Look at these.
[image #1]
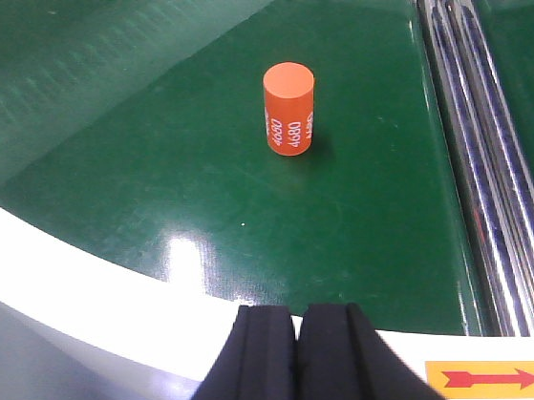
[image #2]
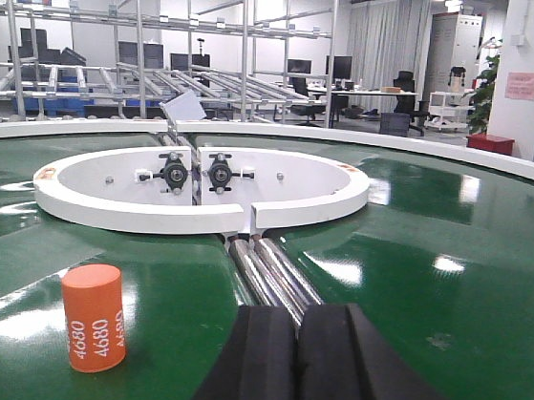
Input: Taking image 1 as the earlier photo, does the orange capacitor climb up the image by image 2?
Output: No.
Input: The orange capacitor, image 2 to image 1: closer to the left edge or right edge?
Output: Right edge.
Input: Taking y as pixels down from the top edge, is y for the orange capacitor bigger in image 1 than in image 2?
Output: No.
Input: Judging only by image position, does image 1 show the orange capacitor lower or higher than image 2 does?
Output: Higher.
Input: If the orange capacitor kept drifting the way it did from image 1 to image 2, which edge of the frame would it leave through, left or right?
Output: Left.
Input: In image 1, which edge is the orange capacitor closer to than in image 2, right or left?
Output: Right.
